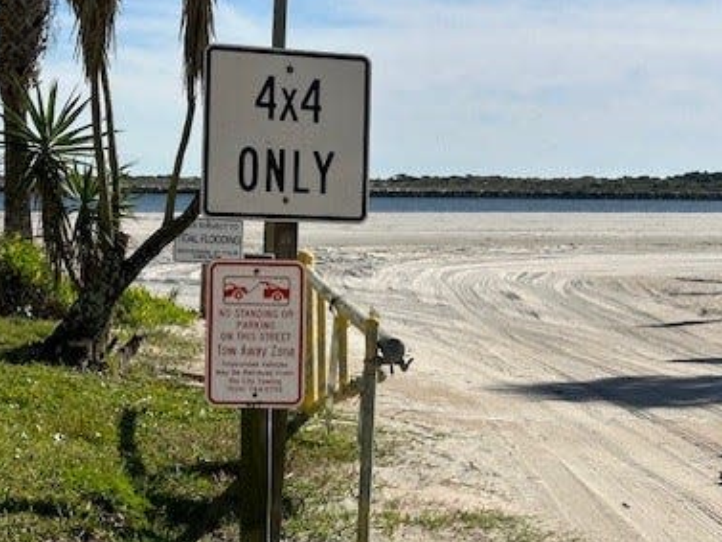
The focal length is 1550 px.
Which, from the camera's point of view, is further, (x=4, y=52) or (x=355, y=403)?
(x=4, y=52)

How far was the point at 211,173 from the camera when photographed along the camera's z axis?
18.8 feet

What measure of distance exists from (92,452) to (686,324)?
14957mm

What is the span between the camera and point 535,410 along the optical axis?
1308 centimetres

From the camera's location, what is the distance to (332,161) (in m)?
5.81

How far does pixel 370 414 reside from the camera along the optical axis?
6640 mm

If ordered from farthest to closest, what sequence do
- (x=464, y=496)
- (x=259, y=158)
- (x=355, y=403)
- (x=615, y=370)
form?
1. (x=615, y=370)
2. (x=355, y=403)
3. (x=464, y=496)
4. (x=259, y=158)

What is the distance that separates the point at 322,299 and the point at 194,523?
99.8 inches

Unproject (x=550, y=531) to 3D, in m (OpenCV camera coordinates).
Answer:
(0.97, 1.33, 7.89)

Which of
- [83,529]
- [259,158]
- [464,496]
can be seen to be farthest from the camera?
[464,496]

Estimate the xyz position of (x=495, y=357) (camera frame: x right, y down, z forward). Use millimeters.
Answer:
(1541, 992, 17830)

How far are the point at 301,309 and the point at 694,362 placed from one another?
39.8 feet

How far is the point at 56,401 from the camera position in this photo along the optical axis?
10.6 metres

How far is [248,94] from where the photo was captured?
573cm

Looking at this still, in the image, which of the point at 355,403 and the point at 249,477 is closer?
the point at 249,477

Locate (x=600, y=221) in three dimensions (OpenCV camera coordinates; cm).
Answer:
(1211, -252, 7819)

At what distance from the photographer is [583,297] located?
90.3ft

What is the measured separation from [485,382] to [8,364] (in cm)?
480

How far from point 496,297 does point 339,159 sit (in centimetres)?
2141

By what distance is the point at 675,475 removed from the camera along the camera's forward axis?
9.77m

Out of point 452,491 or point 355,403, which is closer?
point 452,491

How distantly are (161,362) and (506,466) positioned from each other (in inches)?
233

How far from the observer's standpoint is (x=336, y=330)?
8944 millimetres
